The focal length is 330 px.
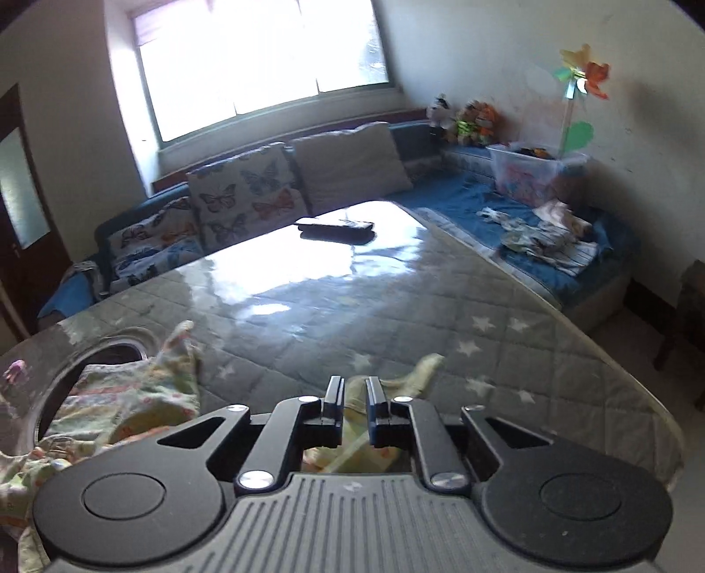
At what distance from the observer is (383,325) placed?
1.115 ft

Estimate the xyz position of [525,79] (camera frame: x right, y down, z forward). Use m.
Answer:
(0.872, -1.144, 1.193)

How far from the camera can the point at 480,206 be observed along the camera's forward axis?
52.98 inches

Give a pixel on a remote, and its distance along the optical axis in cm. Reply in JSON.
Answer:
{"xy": [335, 226], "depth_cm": 56.0}

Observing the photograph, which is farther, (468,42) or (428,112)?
(428,112)

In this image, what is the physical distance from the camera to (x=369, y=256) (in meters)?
0.477

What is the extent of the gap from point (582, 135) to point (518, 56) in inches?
26.28

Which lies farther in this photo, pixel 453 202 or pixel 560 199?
pixel 453 202

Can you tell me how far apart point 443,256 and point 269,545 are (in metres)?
0.434

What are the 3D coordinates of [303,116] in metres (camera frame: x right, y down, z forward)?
(-0.401, -1.525, 2.308)

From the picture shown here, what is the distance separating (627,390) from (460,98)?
7.086ft

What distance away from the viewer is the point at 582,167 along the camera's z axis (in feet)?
3.420

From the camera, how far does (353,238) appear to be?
0.542 meters

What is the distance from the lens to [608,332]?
1.041 m

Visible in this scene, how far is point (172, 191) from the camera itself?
170.1 cm

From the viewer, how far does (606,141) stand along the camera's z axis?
921 mm

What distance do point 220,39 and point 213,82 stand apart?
1.364 feet

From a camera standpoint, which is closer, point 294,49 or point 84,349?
point 84,349
